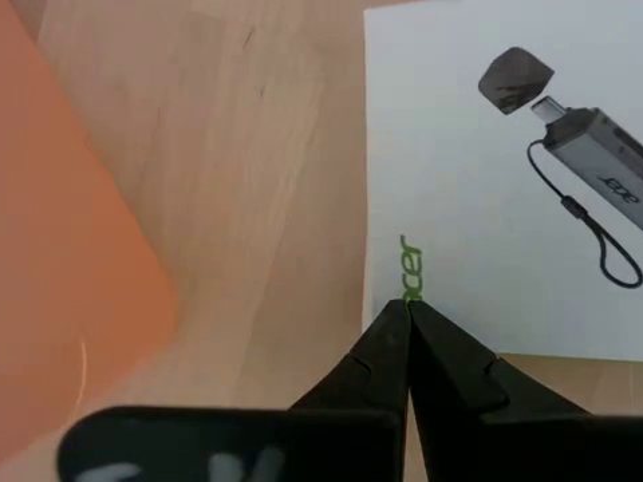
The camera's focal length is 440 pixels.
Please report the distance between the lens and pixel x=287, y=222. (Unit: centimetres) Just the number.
11.9
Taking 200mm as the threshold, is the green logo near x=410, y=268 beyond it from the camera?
no
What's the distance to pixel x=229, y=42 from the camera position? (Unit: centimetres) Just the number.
12.2
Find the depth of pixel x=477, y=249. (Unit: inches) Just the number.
3.7
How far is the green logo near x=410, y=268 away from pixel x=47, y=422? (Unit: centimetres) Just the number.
11.8
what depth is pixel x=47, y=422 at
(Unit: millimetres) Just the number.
134
